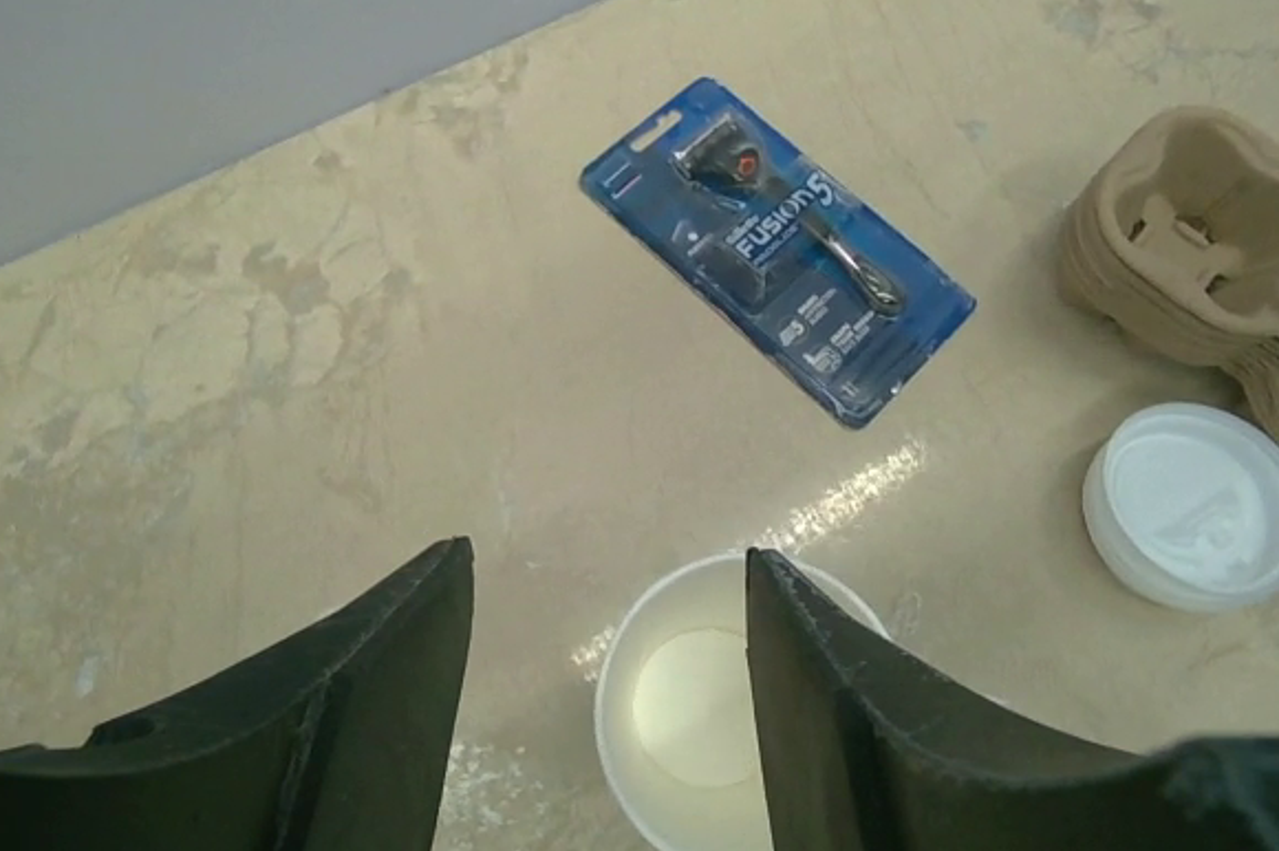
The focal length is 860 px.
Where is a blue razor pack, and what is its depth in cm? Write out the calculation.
Location: (755, 223)
Opposite edges: (642, 124), (916, 367)
Apparent size = sqrt((916 - 642)^2 + (367 - 124)^2) = 366 px
Actual size ≈ 19.6 cm
Distance = focal length * actual size / apparent size = 860 * 19.6 / 366 = 46.1 cm
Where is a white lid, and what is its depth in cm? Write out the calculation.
Location: (1200, 514)
Opposite edges: (1127, 583), (1269, 441)
Apparent size = sqrt((1269 - 1127)^2 + (583 - 441)^2) = 201 px
Actual size ≈ 9.5 cm
Distance = focal length * actual size / apparent size = 860 * 9.5 / 201 = 40.6 cm
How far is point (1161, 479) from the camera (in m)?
0.40
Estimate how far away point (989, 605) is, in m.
0.40
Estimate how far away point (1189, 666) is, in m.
0.40
